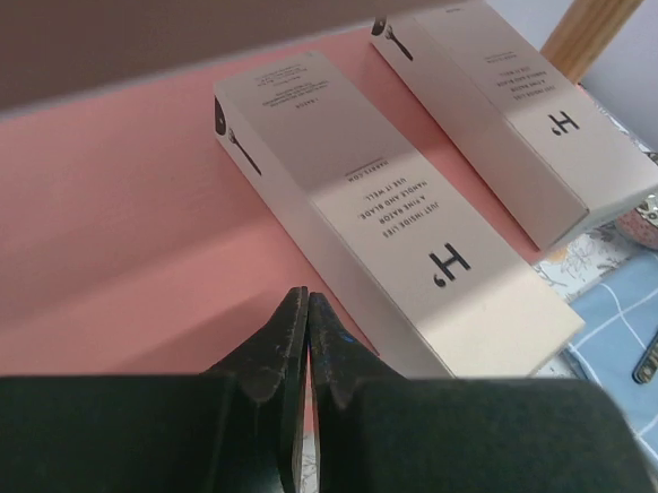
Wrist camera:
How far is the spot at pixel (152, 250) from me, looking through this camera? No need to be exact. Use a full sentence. The spot at pixel (152, 250) sits 7 inches from the camera.
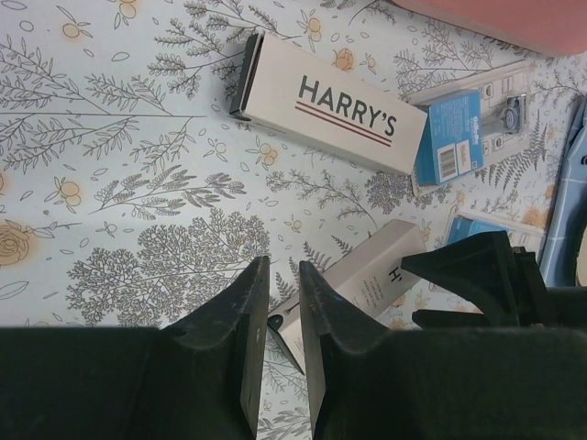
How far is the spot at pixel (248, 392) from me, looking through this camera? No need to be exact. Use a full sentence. The spot at pixel (248, 392) sits 3 inches from the camera.
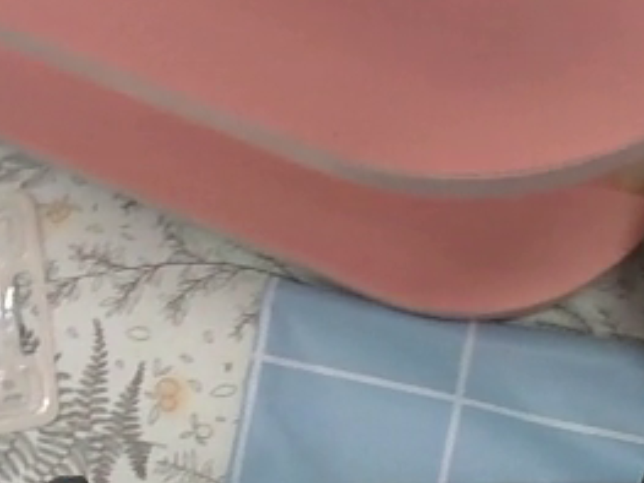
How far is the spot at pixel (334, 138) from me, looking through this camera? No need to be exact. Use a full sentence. The spot at pixel (334, 138) sits 8 inches from the camera.
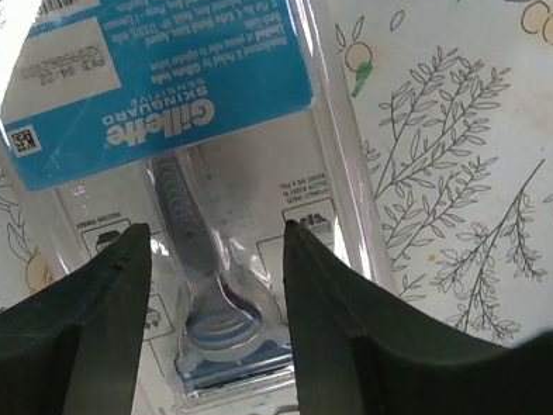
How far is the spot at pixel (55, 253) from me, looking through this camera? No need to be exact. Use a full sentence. The spot at pixel (55, 253) sits 7 inches from the camera.
